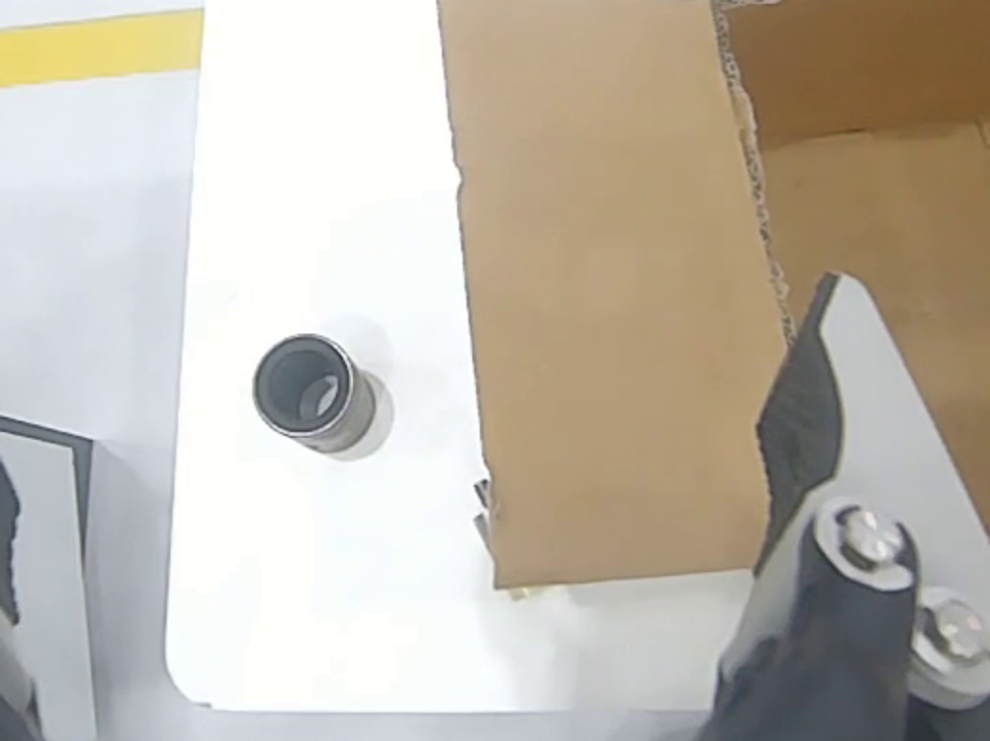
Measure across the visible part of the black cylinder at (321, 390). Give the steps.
Actual size ≈ 4.9 cm
Opposite edges: (282, 433), (352, 358)
Apparent size = √((352 − 282)² + (433 − 358)²) = 103 px
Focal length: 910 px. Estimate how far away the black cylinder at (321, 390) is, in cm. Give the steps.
Depth = focal length × actual size / apparent size = 910 × 4.9 / 103 = 43.3 cm
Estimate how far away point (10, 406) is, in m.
1.173
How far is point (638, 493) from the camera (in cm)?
30.0
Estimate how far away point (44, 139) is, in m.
1.289
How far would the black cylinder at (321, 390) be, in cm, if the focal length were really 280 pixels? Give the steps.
Depth = focal length × actual size / apparent size = 280 × 4.9 / 103 = 13.3 cm
